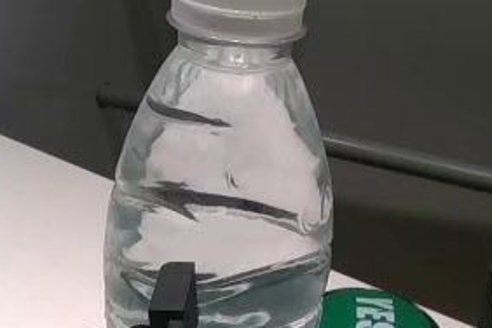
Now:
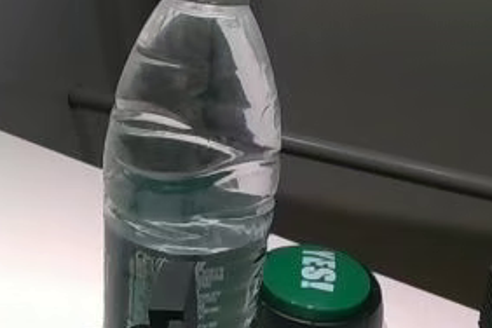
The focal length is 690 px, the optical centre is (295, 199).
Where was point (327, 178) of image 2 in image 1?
[372, 173]
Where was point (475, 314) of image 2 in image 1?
out of view
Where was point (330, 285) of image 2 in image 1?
out of view
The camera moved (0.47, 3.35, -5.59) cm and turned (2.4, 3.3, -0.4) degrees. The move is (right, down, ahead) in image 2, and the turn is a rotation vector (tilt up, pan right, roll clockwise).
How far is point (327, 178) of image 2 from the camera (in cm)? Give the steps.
Same point in image 1: (372, 173)
Lens distortion: small
With the camera's turn undone = (372, 173) rotated by (-2.4, -3.3, 0.4) degrees = (332, 202)
Parallax in y = 202 - 178 = 24 px
Pixels from centre = 202 - 199 = 3 px
Depth = (focal length * move down - pixels from centre * move ahead) / parallax = (690 * 3.35 - 3 * (-5.59)) / 24 = (2311.5 - (-16.77)) / 24 = 2328.27 / 24 = 97.0 cm
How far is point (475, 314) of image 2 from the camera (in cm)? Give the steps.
Same point in image 1: out of view, so can't triangulate
Depth ~ 43.3 cm
